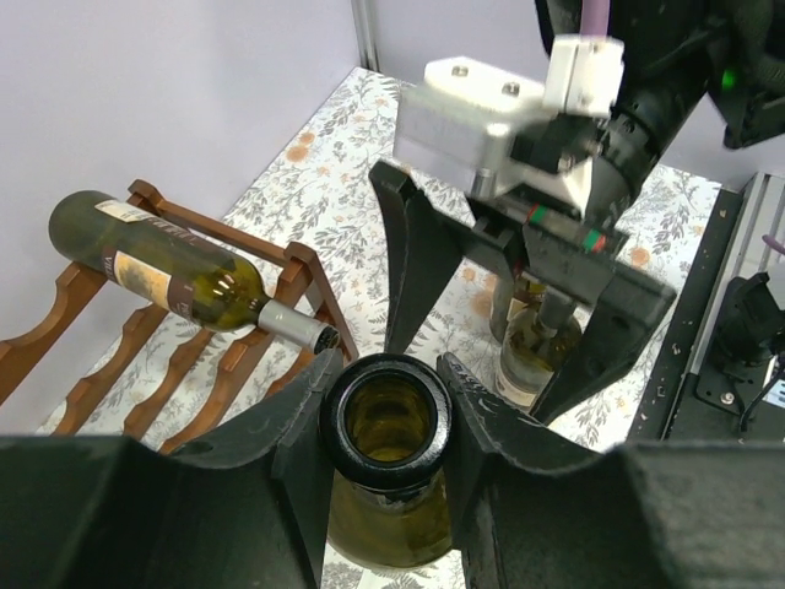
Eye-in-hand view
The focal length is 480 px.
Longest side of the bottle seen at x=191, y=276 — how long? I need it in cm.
29.1 cm
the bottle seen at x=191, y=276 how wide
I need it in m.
0.070 m
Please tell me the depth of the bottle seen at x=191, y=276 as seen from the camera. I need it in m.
0.412 m
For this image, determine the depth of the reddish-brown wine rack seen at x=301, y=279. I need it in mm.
453 mm
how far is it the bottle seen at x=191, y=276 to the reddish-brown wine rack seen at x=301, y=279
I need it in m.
0.096 m
